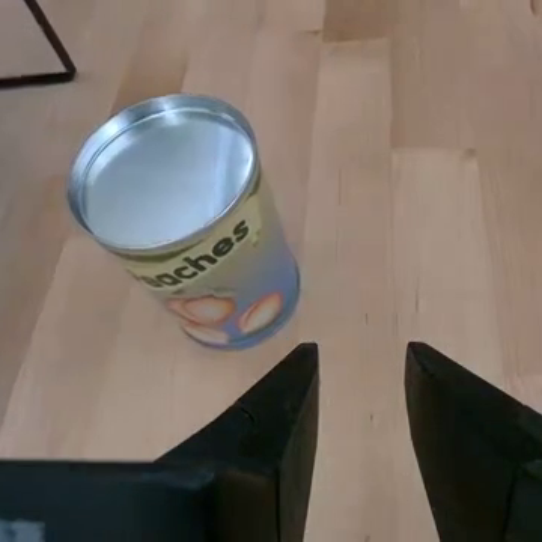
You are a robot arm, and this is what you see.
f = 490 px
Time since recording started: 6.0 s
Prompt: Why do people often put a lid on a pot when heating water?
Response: A lid keeps heat in, so the water boils faster.

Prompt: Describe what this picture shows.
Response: A can with a peaches label stands on a wooden surface, with two black gripper fingers at the bottom of the view.

Prompt: Give your best guess for how wide the can located at x=190, y=226 is. A rough figure will do.
Response: 6cm

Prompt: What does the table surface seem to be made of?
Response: Light-coloured wood

Prompt: How much length does the can located at x=190, y=226 have? A rough figure will do.
Response: 11cm

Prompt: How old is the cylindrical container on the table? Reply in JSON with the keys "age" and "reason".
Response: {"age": null, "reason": "The photo does not show how old the container is."}

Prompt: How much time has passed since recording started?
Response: 6.0 seconds have passed since recording started.

